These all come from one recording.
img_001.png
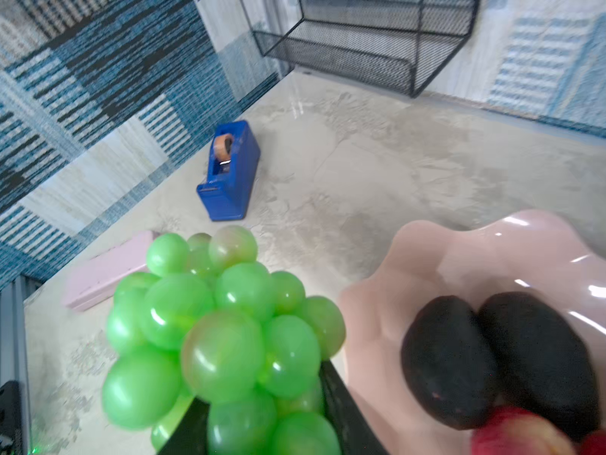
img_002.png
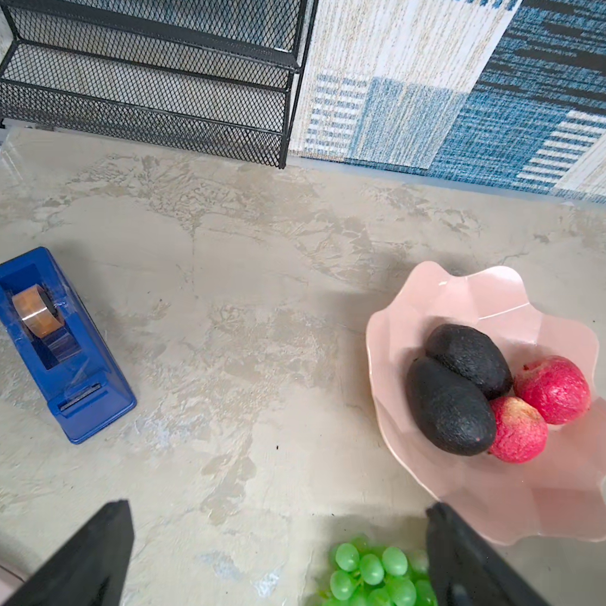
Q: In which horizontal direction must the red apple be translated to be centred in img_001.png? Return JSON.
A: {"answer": "left"}
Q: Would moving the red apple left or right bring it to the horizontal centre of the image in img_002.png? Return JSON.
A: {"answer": "left"}
